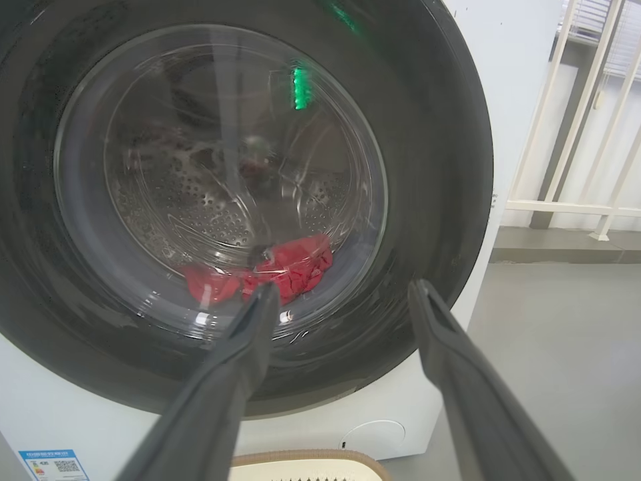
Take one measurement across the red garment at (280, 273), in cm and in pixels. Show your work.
Real size ~ 17.4 cm
Edges: (192, 295), (332, 261)
Apparent size = sqrt((332 - 192)**2 + (295 - 261)**2) = 144 px
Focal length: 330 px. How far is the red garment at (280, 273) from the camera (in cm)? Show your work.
Depth = focal length * real size / apparent size = 330 * 17.4 / 144 = 39.9 cm
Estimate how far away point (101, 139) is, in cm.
28.7
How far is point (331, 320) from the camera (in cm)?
37.4
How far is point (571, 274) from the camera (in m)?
1.338
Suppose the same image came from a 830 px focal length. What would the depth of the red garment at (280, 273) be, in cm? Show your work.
Depth = focal length * real size / apparent size = 830 * 17.4 / 144 = 100.3 cm
